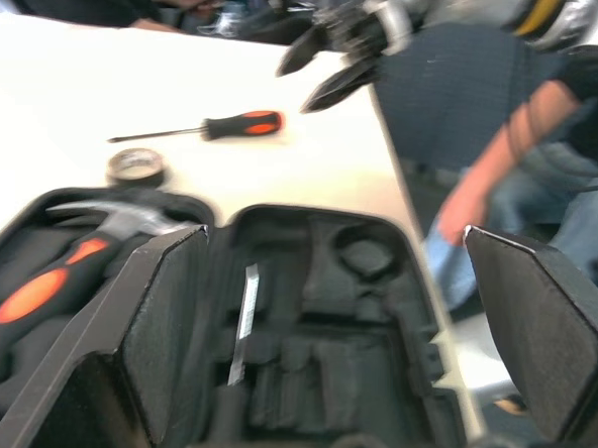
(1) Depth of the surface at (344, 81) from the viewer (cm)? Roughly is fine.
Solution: 36
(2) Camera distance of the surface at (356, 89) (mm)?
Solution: 367
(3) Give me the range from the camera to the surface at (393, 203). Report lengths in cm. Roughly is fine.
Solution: 37
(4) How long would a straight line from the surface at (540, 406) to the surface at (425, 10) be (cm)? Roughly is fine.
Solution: 34
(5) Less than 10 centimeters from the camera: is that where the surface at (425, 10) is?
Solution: nope
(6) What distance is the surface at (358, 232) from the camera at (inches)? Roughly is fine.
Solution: 13
